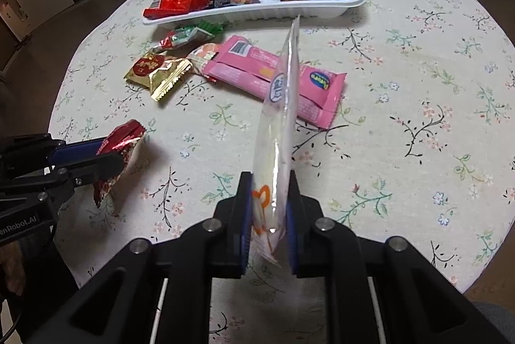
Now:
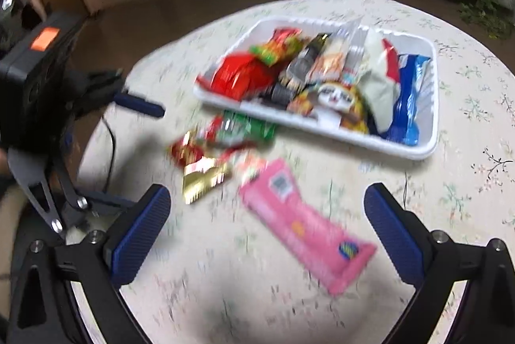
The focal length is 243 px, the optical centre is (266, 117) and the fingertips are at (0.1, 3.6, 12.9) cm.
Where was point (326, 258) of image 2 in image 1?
[302, 91]
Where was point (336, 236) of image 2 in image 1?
[304, 70]
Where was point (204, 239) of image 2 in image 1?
[180, 129]
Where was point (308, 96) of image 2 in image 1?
out of view
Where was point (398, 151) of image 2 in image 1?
[333, 3]
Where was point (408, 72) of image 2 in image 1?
out of view
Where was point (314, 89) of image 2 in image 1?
out of view
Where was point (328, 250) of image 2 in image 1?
[301, 82]
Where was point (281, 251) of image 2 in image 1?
[258, 107]
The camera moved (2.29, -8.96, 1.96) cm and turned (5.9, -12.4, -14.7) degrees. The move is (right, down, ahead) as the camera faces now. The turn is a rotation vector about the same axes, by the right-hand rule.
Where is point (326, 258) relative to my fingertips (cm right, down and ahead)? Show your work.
Same point in image 1: (302, 91)
Lens distortion: too large to triangulate
Depth ≈ 14.7 cm
Right of the camera ≈ 4.2 cm
Down from the camera ≈ 9.9 cm
Offset = (right, down, depth) - fingertips = (4.2, 9.9, 14.7) - (0.1, 3.6, 12.9) = (4.1, 6.3, 1.8) cm
If I closed now, would that point be between the fingertips? no
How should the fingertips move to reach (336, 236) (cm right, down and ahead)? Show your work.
Same point in image 1: (304, 70)
Lens distortion: too large to triangulate
Depth ≈ 15.3 cm
Right of the camera ≈ 5.0 cm
Down from the camera ≈ 8.4 cm
Offset = (right, down, depth) - fingertips = (5.0, 8.4, 15.3) - (0.1, 3.6, 12.9) = (4.9, 4.8, 2.4) cm
If I closed now, would that point be between the fingertips? no
